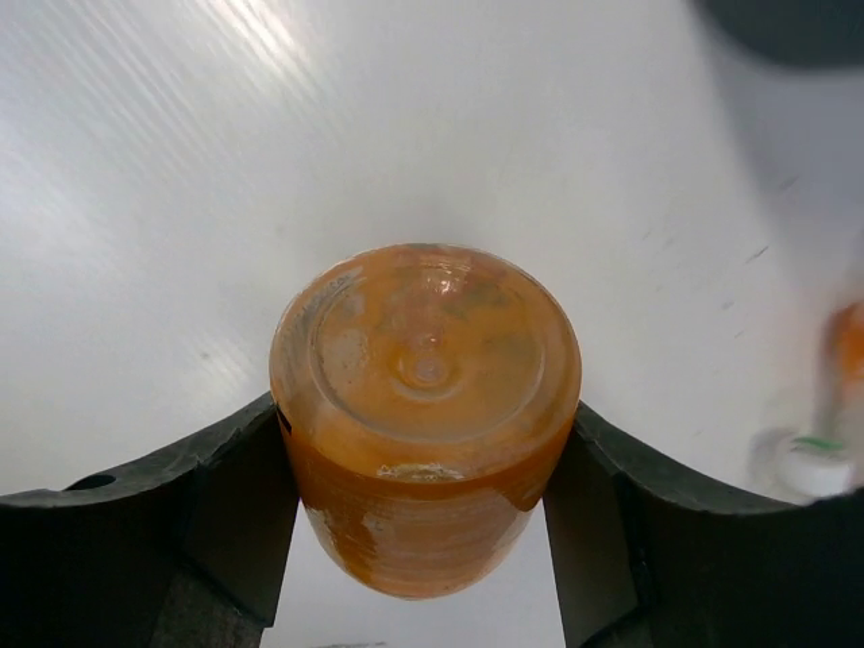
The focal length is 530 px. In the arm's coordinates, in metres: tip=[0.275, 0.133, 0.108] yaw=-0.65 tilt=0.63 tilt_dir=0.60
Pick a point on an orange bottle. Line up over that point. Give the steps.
Orange bottle: at (425, 392)
Where the gripper would land: (423, 388)
Offset right in the image ~ -0.007 m
Offset up in the image ~ 0.017 m
Image right, in the arm's axes = (cos(yaw), sin(yaw)) = (cos(-0.65), sin(-0.65)) = (0.796, -0.605)
Image up, in the arm's axes = (-sin(yaw), cos(yaw)) = (0.605, 0.796)
Move = offset right * image right + offset up * image up = -0.007 * (0.796, -0.605) + 0.017 * (0.605, 0.796) = (0.005, 0.018) m
Target = tip + move = (0.275, 0.133) + (0.005, 0.018) = (0.280, 0.151) m
Length of the move = sqrt(0.005**2 + 0.018**2) = 0.019 m
Lined up before the move (within 0.02 m)? 0.019 < 0.02, so yes
